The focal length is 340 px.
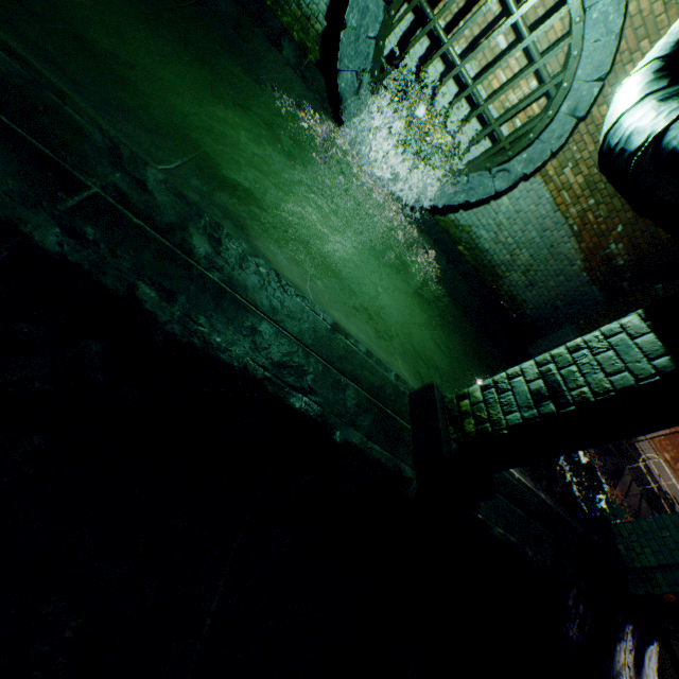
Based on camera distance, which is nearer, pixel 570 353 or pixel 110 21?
pixel 570 353

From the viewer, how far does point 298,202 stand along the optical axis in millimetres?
3977

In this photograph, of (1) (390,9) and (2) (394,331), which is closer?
(2) (394,331)

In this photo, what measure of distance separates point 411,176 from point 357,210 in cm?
126

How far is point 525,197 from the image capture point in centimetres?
579

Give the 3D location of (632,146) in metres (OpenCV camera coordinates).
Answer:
(1.67, -1.10, 1.94)

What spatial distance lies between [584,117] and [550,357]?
16.1 feet

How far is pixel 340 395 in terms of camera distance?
1.97m

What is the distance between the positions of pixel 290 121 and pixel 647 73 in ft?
12.4

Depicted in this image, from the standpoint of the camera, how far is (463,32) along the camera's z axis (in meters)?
4.15

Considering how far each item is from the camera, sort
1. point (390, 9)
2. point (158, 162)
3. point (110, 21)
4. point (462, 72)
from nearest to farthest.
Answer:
point (158, 162), point (110, 21), point (390, 9), point (462, 72)

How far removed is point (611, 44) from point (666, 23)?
530mm

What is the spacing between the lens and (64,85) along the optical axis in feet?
5.91

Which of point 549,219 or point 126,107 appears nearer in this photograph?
point 126,107

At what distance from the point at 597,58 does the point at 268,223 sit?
4.71 m

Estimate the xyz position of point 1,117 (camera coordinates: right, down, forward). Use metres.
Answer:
(-1.26, -0.83, 1.27)

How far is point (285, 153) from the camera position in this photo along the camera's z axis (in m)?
4.32

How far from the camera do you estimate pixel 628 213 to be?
5.72 m

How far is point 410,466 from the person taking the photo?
2.15 metres

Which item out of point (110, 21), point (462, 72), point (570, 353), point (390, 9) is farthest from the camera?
point (462, 72)

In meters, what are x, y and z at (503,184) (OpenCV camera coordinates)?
(2.61, -2.48, 5.41)

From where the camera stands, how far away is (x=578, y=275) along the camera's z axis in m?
6.66

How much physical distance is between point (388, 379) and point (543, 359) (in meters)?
0.99
